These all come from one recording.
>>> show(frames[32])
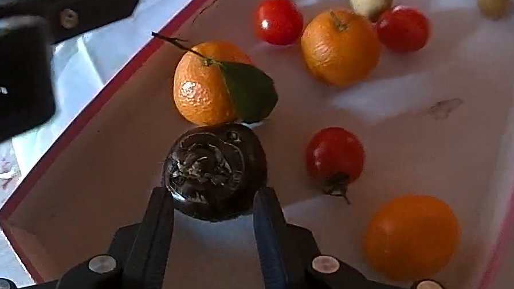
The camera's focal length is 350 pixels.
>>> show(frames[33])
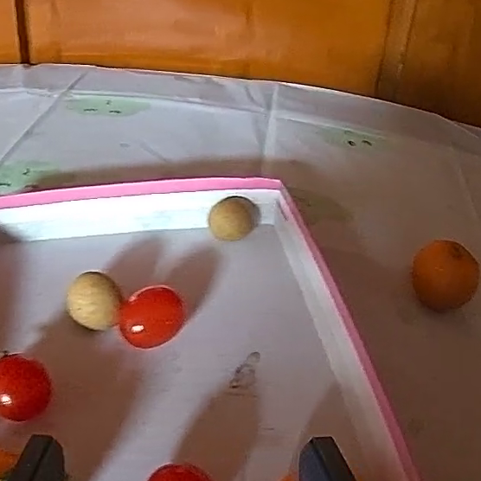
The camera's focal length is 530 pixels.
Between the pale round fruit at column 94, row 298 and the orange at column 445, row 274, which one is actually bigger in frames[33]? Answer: The orange
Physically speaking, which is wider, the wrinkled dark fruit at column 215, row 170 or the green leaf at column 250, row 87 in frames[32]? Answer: The wrinkled dark fruit
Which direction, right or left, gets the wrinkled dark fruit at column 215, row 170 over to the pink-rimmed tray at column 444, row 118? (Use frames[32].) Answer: Right
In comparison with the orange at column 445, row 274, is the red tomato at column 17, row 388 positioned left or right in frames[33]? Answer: Left
